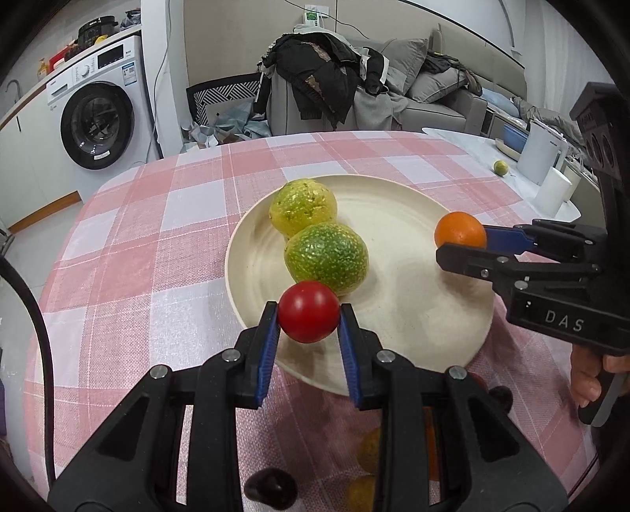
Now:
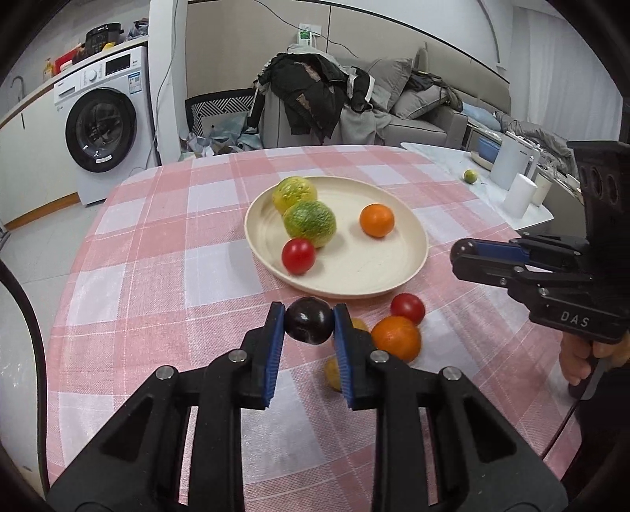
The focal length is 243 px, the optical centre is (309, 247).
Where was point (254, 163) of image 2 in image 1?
[251, 156]
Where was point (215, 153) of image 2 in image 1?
[220, 142]
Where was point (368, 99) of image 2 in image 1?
[383, 81]
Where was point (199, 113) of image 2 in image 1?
[202, 101]
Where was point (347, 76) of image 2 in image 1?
[360, 56]
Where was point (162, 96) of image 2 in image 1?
[160, 86]
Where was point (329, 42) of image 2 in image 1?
[338, 23]
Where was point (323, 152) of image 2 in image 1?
[338, 140]
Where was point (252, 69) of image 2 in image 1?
[255, 54]
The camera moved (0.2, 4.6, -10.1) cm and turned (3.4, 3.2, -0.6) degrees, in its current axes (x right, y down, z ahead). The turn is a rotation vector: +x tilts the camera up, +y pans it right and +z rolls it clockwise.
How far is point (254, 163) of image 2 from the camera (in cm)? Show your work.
In image 1: (251, 156)
Lens distortion: too large to triangulate
Depth by eye ≈ 46.7 cm
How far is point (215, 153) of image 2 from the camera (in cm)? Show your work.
In image 1: (220, 142)
Lens distortion: too large to triangulate
Depth by eye ≈ 141.2 cm
